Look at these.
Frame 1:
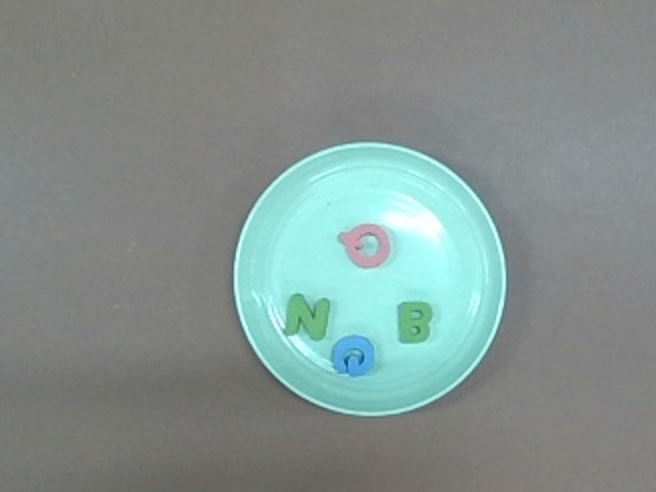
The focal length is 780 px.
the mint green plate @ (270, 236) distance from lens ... 573 mm
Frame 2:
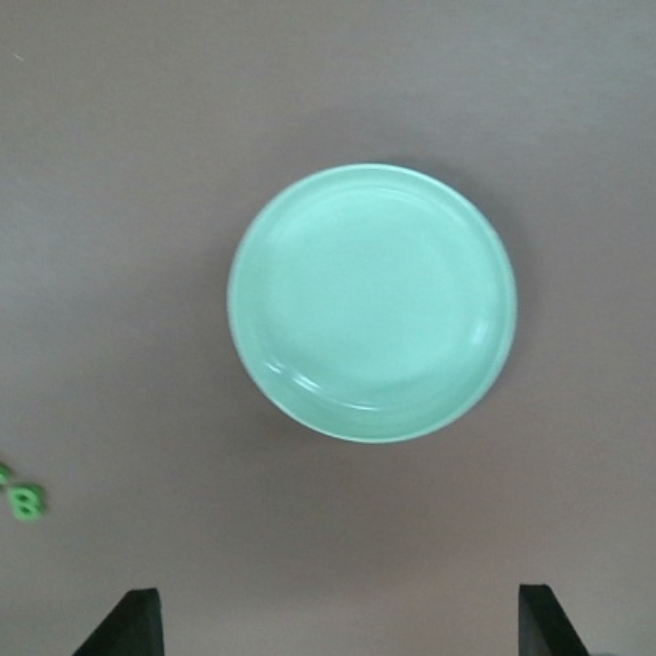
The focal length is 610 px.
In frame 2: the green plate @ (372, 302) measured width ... 200 mm
